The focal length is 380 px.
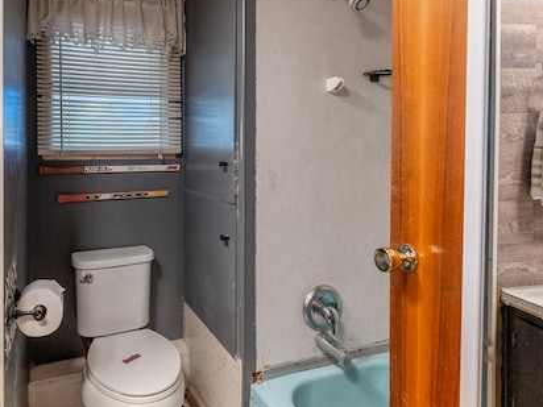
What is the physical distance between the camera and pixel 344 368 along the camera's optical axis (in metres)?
1.72

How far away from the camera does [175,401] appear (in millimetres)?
1598

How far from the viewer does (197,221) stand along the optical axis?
79.6 inches

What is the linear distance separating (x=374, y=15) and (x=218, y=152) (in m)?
0.93

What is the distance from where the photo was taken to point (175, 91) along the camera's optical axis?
6.97 ft

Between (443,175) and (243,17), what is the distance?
107 cm

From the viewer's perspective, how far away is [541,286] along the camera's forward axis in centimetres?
69

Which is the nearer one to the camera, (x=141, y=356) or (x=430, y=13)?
(x=430, y=13)

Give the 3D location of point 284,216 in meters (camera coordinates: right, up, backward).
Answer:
(0.04, -0.05, -1.59)

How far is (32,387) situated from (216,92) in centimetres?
169

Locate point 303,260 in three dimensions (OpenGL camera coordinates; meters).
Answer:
(0.12, -0.23, -1.65)

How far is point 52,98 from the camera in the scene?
5.99ft

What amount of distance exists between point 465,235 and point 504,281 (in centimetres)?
9

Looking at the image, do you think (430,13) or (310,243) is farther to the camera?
(310,243)

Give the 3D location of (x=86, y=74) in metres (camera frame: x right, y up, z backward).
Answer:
(-1.01, 0.70, -1.90)

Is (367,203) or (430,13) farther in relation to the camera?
(367,203)

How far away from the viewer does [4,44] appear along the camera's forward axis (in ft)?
3.12

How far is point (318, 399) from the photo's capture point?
167cm

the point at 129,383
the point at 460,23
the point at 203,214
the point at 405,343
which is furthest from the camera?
the point at 203,214

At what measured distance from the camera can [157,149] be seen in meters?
2.10

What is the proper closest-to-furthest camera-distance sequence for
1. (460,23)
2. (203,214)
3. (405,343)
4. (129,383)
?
(460,23)
(405,343)
(129,383)
(203,214)

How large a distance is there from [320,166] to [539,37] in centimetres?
105

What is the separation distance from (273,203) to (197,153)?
2.09 feet
